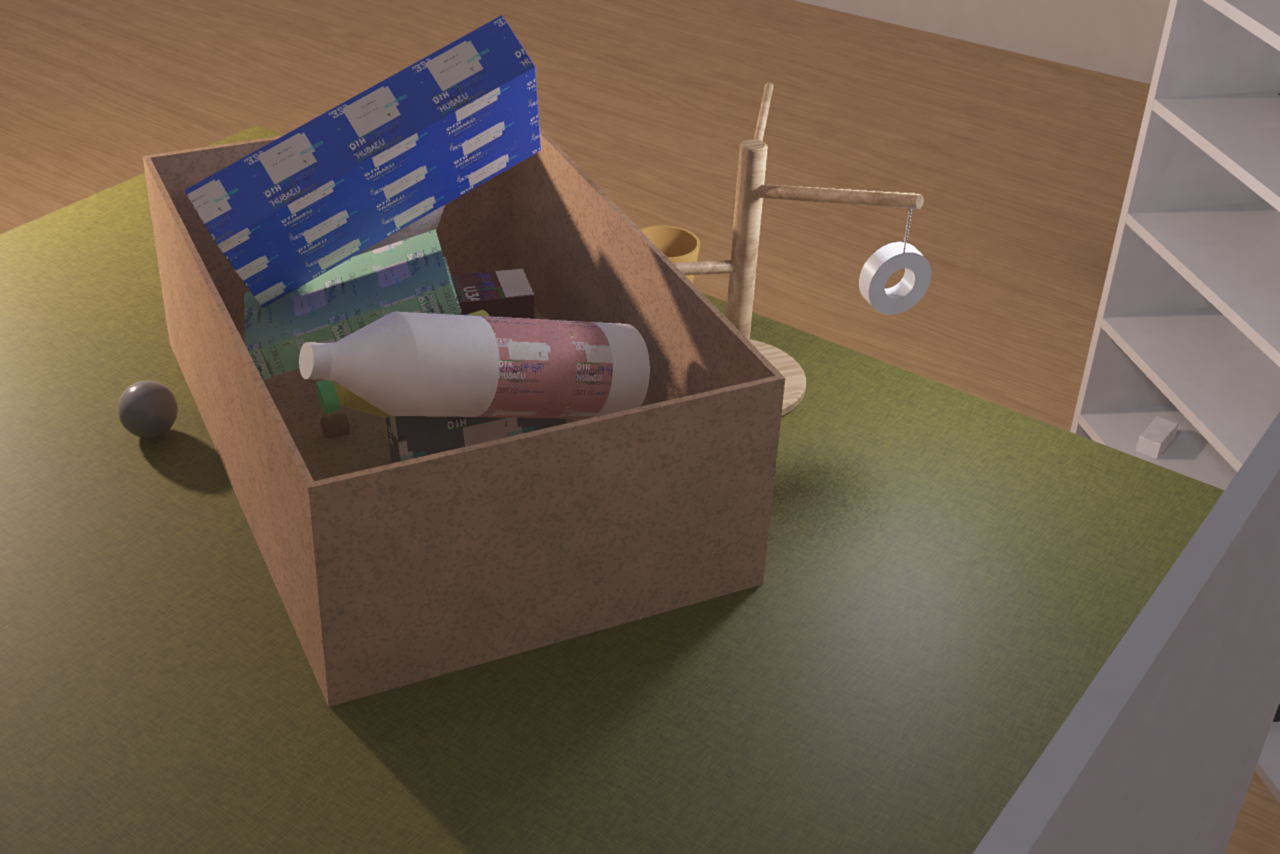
the book seen at [349, 301]–the ball seen at [147, 409] distance ... 0.25 m
depth reading for the book seen at [349, 301] ... 1.49 m
the ball seen at [147, 409] depth from viewpoint ... 1.57 m
the box seen at [374, 163] depth estimate ... 1.36 m
